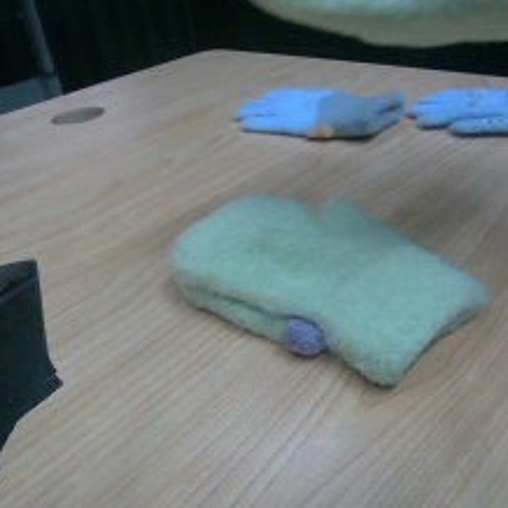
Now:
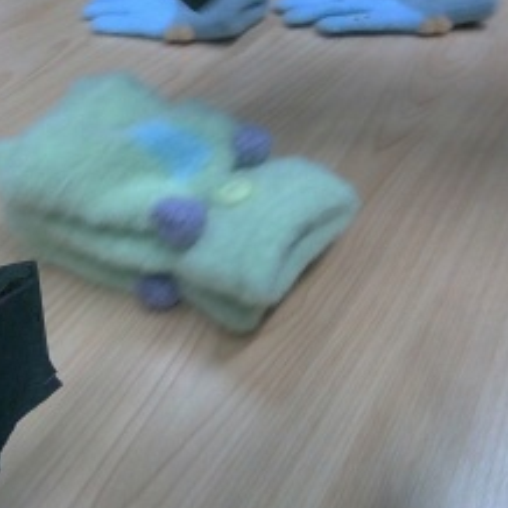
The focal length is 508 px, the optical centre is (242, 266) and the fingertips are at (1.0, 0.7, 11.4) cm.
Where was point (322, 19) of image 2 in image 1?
[456, 122]
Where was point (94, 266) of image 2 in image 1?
[245, 312]
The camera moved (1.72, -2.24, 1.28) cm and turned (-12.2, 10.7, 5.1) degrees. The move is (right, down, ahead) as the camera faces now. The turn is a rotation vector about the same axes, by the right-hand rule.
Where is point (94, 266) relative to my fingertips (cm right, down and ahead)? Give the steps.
Match in image 1: (245, 312)
Lens distortion: small
With the camera's turn undone = (245, 312) rotated by (12.2, -10.7, -5.1) degrees = (148, 207)
Parallax in y = 207 - 266 = -59 px
Pixels from centre = 207 - 266 = -59 px
Depth = (focal length · move down - pixels from centre · move ahead) / parallax = (508 · (-2.24) - (-59) · 1.28) / (-59) = (-1137.92 - (-75.52)) / (-59) = -1062.4 / (-59) = 18.0 cm
Right of the camera = (x - centre x) · depth / focal length = (94 - 242) · 18.0 / 508 = -5.2 cm
Down from the camera = (y - centre y) · depth / focal length = (266 - 266) · 18.0 / 508 = 0.0 cm
Offset = (right, down, depth) - fingertips = (-5.2, 0.0, 18.0) - (1.0, 0.7, 11.4) = (-6.2, -0.7, 6.6) cm
Between the fingers? no
